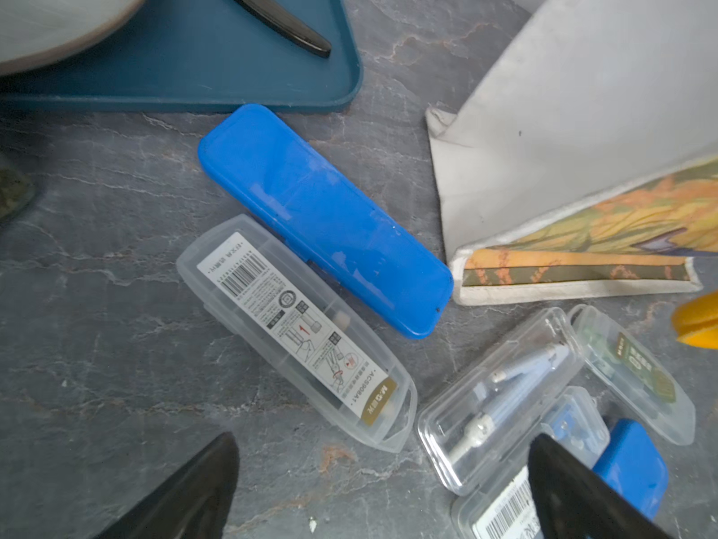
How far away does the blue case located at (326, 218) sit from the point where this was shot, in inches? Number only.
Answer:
7
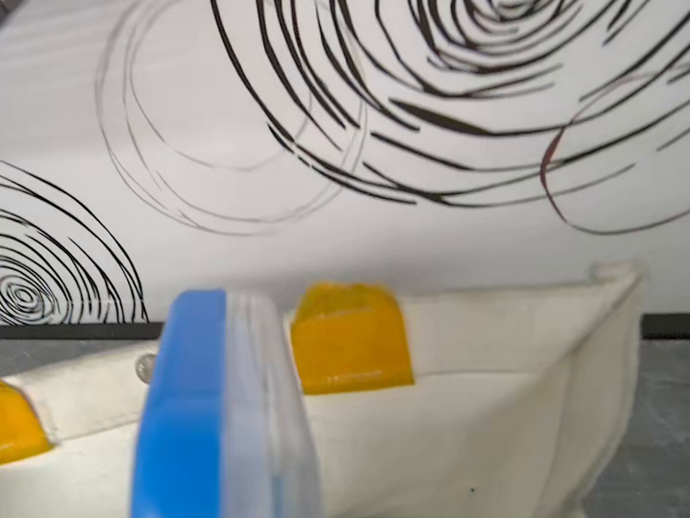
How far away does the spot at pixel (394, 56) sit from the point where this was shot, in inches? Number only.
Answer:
13
